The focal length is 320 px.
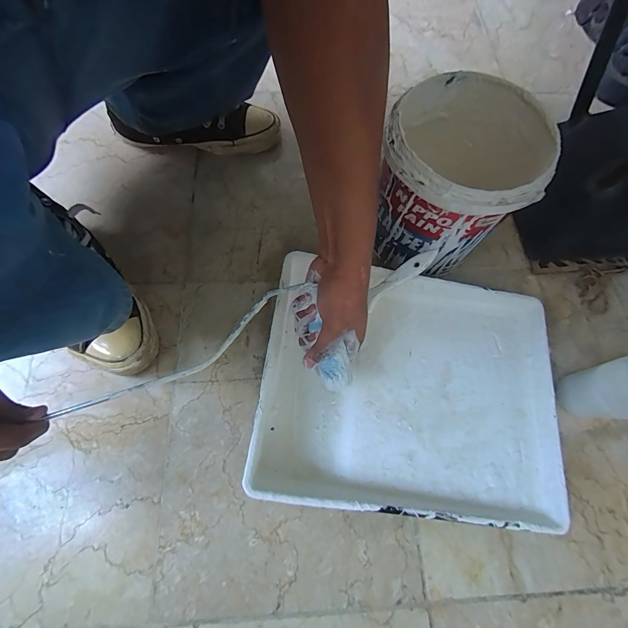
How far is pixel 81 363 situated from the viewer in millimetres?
433

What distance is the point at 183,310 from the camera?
464mm

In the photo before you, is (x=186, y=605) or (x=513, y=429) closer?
(x=186, y=605)

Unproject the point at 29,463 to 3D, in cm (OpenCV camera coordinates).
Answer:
(-34.4, 18.1, 38.8)

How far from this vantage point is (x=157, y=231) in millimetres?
509

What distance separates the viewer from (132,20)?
0.968 feet

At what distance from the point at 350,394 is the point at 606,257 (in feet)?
1.545

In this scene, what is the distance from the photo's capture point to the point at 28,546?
1.179 ft

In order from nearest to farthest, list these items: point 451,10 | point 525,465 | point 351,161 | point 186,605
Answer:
point 351,161 < point 186,605 < point 525,465 < point 451,10

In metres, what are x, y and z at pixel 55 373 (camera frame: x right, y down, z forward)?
(-0.345, 0.080, 0.429)

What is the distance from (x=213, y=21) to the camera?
1.023 ft

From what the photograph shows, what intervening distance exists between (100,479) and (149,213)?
387 millimetres

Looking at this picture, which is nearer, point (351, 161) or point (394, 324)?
point (351, 161)

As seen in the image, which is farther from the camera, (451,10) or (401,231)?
(451,10)

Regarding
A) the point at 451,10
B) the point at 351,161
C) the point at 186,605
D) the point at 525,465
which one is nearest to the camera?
the point at 351,161

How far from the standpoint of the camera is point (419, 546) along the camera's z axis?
37.3 cm

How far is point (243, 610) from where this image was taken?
1.135 ft

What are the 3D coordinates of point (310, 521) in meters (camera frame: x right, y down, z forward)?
(-0.004, 0.243, 0.377)

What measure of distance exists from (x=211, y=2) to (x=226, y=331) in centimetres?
35.4

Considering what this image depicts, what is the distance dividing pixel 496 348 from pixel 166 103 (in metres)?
0.564

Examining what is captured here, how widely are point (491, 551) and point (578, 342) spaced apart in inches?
12.27

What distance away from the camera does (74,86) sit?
320 millimetres

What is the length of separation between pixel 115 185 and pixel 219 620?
62.2 centimetres
